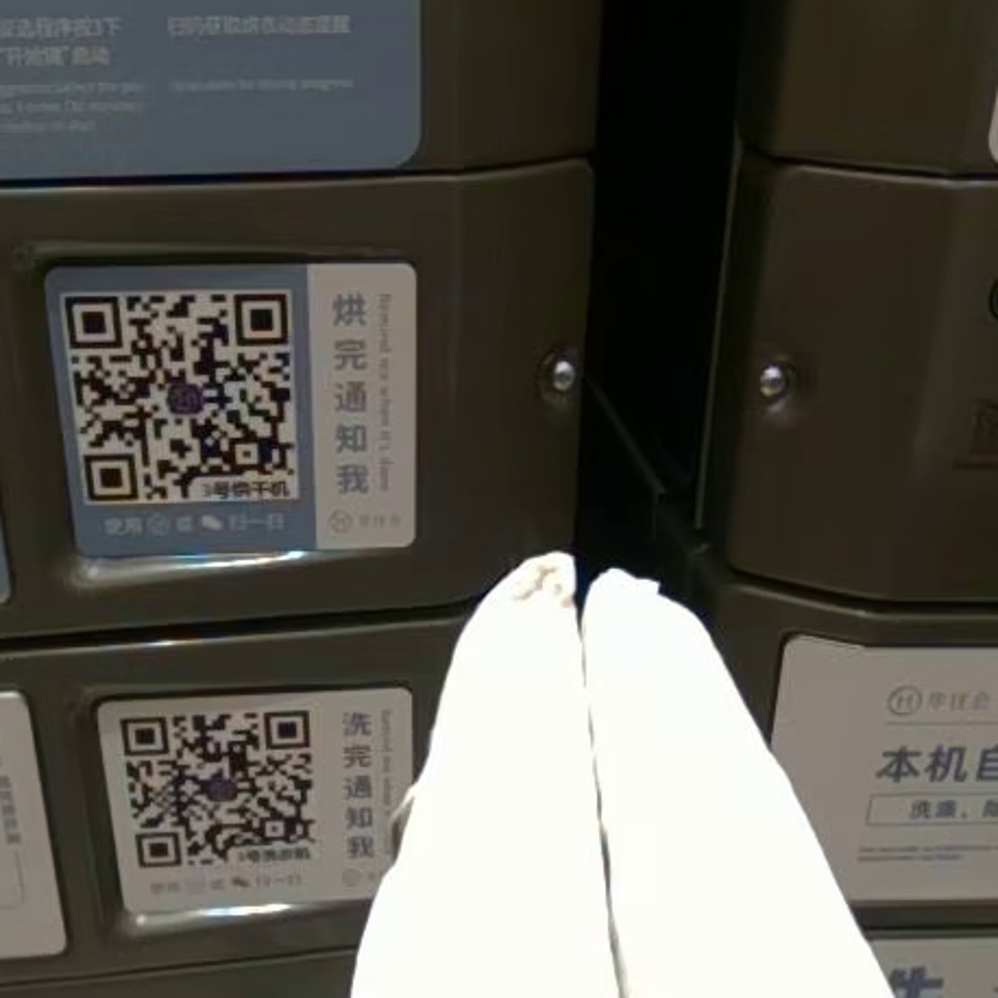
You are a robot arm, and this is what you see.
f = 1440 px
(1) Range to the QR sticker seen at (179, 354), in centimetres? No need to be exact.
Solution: About 40 centimetres
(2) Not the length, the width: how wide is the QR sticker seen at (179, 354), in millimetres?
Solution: About 63 millimetres
